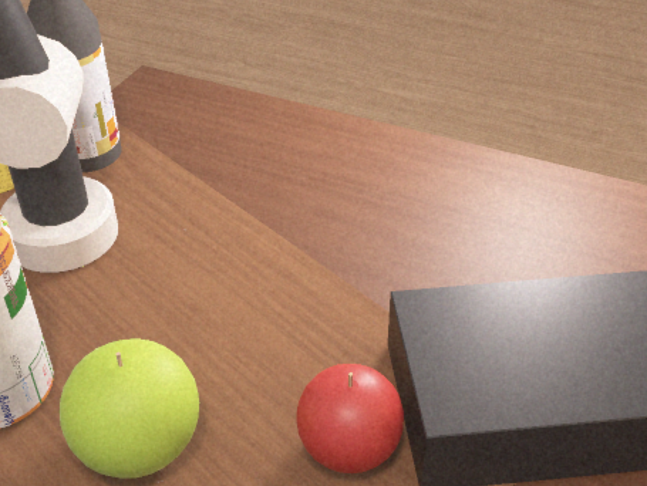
The distance from point <484, 334> to the box @ <575, 377> is 6.0 centimetres.
Of point <420, 284> and the box @ <575, 377>, the one farther from the camera is point <420, 284>.
distance from point <420, 284> to point <420, 310> is roughly 10.1 centimetres
Of point <100, 61> and point <420, 310>, the one farther from the camera is point <100, 61>.
The actual distance between point <394, 71> and point <578, 435> is close to 190.7 centimetres.
Measured from the camera, point <578, 435> is 50.9 centimetres away.
Between point <394, 71> and point <484, 334>, the object deeper in the scene is point <394, 71>.
From where the picture was taken, point <637, 253> is about 69.4 centimetres away.
